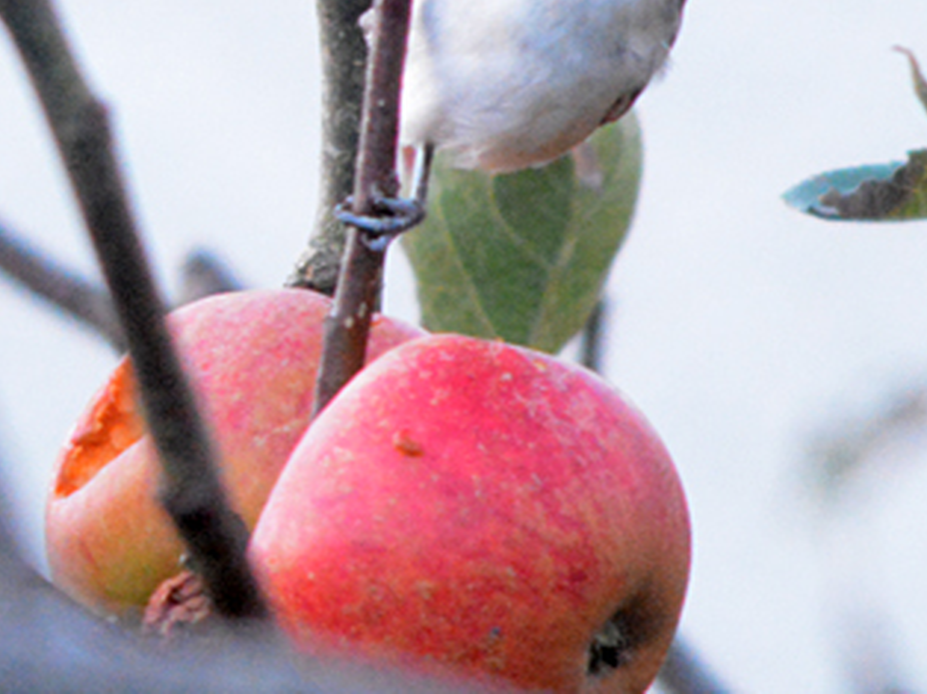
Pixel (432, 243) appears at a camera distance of 54.9 cm.
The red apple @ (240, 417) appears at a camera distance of 46.2 cm.
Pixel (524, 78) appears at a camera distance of 58.9 cm.
